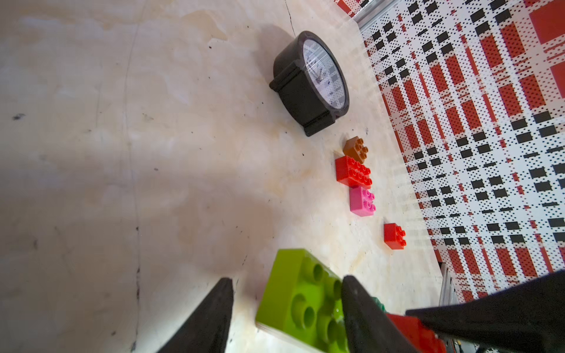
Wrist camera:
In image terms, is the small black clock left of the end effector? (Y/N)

N.

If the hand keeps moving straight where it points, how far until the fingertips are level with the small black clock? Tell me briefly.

About 167 millimeters along the axis.

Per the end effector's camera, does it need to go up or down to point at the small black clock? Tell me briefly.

Move up in the image.

